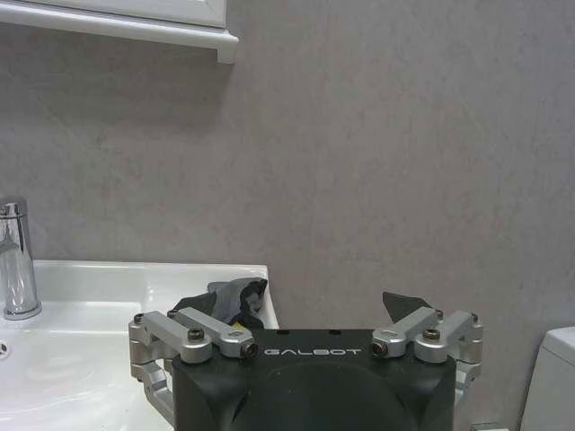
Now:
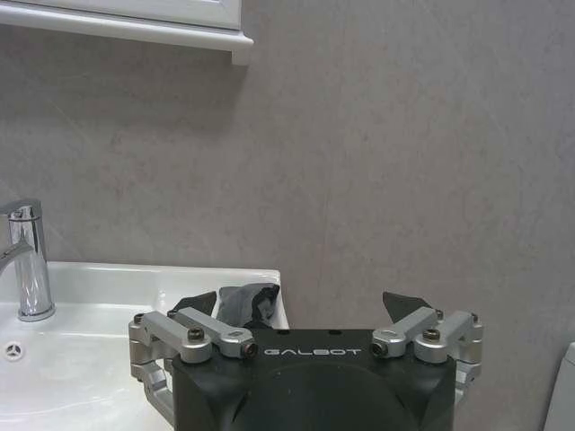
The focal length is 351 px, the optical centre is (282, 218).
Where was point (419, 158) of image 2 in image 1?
[401, 154]
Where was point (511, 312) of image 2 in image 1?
[492, 303]
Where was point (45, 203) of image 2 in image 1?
[30, 201]
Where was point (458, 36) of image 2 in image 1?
[437, 36]
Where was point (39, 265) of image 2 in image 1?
[25, 263]
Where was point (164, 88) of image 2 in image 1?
[150, 85]
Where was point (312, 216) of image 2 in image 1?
[298, 212]
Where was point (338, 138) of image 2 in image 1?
[322, 135]
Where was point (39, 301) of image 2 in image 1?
[25, 299]
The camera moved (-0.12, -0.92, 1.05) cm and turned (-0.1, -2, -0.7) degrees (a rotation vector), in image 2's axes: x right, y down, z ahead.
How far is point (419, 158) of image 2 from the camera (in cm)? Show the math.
Same point in image 1: (401, 154)
Lens distortion: small
Without the rotation = (401, 154) rotated by (0.1, 2, 0.7) degrees = (416, 154)
Disparity in y = 154 - 158 = -4 px, too small to triangulate
Estimated depth ≈ 63.3 cm
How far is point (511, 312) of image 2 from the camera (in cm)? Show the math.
Same point in image 1: (492, 303)
Lens distortion: small
Without the rotation = (492, 303) rotated by (0.1, 2, 0.7) degrees = (508, 307)
Disparity in y = 307 - 312 = -5 px, too small to triangulate
Estimated depth ≈ 71.4 cm
